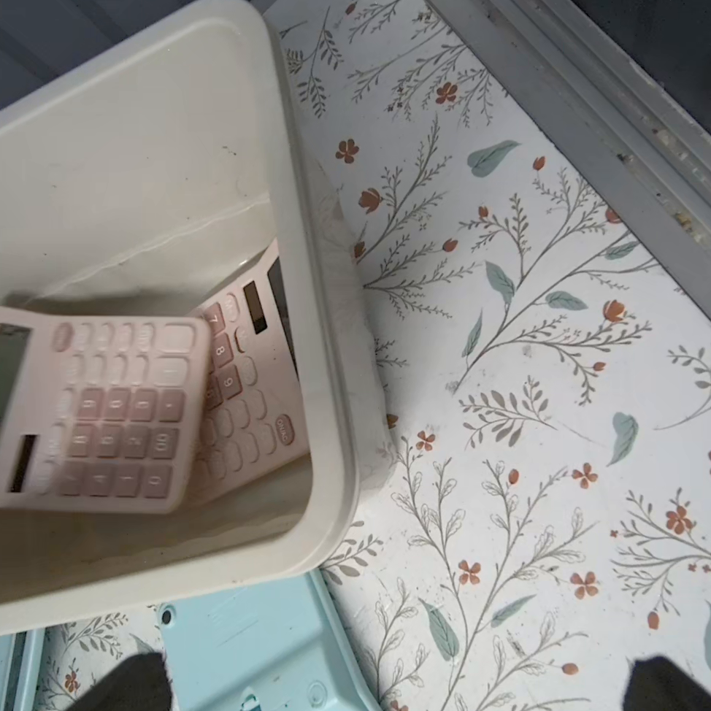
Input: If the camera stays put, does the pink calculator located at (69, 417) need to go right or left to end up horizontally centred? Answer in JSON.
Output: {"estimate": "right"}
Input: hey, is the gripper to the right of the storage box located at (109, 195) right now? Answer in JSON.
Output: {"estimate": true}
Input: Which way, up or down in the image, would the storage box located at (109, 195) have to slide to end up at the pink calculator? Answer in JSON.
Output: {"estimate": "down"}
